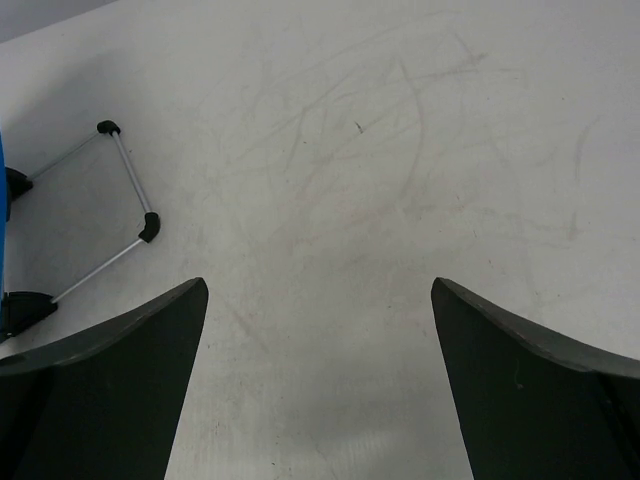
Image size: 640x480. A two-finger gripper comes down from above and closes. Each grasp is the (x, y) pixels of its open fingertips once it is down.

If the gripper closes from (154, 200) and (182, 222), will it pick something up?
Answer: No

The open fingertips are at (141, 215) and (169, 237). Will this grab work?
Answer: Yes

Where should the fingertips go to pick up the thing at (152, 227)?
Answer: [[136, 229], [170, 231]]

